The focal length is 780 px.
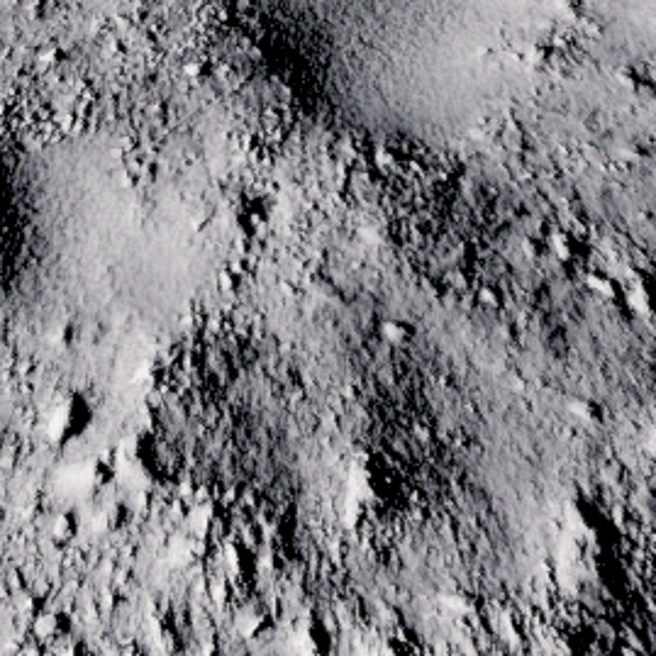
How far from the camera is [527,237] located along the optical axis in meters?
2.05

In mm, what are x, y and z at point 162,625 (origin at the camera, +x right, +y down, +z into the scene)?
(-326, 544, 1615)

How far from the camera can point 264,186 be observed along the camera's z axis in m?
2.15

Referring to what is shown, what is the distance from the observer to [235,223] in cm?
208

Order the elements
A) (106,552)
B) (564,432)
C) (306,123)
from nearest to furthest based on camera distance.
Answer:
1. (106,552)
2. (564,432)
3. (306,123)

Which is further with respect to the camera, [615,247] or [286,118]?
[286,118]

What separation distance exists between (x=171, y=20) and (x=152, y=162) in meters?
0.66

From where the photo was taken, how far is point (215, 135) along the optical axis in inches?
88.5

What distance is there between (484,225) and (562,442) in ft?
1.89

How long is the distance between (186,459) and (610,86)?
1616 mm

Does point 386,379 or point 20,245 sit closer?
point 386,379

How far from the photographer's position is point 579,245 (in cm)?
204

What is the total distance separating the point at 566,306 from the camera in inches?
76.8

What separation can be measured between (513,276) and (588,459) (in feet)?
1.49

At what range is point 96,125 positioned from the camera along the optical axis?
2.28m

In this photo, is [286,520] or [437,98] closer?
[286,520]

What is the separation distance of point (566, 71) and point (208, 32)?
1.16m

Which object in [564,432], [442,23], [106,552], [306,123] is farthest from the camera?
[442,23]

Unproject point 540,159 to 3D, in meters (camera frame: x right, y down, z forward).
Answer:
(0.58, -0.48, 2.18)

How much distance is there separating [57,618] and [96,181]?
3.67 feet

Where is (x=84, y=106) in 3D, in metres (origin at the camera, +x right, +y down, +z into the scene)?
(-0.77, -0.70, 2.32)

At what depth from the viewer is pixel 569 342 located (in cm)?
190

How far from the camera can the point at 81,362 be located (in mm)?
1885
